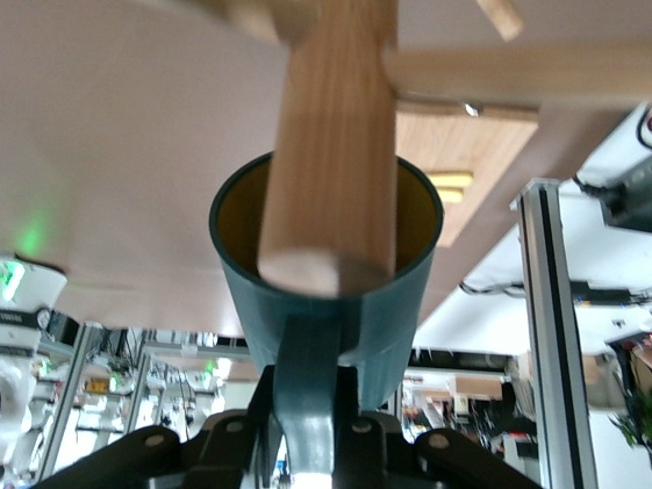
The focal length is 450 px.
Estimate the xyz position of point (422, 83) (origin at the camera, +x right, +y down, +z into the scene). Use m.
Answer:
(0.018, -0.030, 0.084)

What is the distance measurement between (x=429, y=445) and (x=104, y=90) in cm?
49.8

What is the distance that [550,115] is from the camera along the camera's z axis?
457mm

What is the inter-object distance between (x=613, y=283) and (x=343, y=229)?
1.039 metres

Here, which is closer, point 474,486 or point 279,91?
point 474,486

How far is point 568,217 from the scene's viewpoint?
2.181 ft

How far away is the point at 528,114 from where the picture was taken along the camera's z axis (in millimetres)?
447

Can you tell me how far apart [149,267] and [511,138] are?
0.828 m

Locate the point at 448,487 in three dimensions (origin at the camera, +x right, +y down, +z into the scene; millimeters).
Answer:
(28, 55, 101)

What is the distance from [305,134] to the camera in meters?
0.081

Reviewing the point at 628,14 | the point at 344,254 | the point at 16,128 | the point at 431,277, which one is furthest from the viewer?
the point at 431,277

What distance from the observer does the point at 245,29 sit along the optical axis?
8.6cm

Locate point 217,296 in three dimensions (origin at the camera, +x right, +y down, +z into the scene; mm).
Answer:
(-289, 140, 1217)

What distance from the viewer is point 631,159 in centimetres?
53.1

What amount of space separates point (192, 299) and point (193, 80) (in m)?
0.888

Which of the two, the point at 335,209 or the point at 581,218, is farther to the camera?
the point at 581,218

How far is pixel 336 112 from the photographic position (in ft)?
0.266

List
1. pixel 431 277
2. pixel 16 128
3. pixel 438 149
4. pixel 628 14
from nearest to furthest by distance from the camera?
pixel 628 14
pixel 438 149
pixel 16 128
pixel 431 277

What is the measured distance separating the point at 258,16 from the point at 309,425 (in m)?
0.107

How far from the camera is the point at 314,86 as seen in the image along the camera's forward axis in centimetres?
8.4

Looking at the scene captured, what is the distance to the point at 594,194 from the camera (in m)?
0.566

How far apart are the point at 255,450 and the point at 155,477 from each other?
24 millimetres
